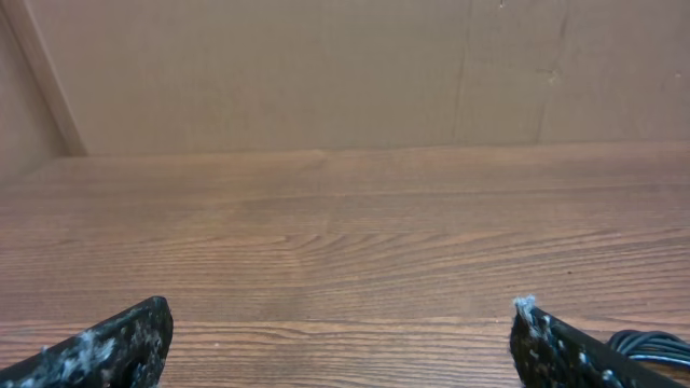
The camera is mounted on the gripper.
If you measured straight from point (x=623, y=126) to point (x=315, y=27) with a ruler, what would you get? Use centimeters. Answer in JSON. Answer: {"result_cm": 53.9}
Determine the distance from point (x=594, y=41) to point (x=467, y=262). Use centimeters. Answer in JSON. Answer: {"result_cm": 43.3}
Estimate how far from the lens point (x=398, y=291) is. Use centimeters. Answer in JSON. Answer: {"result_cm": 32.4}
Work out how much farther point (x=315, y=27) lies from the camera than point (x=473, y=208) does. Use centimeters. Answer in JSON. Answer: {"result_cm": 9.0}
What's the depth of point (x=207, y=135) in this frame? Use centimeters. Answer in JSON. Answer: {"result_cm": 61.4}
Distance, point (x=473, y=208) to point (x=398, y=291)? Use centimeters. Answer in JSON. Answer: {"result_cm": 17.5}
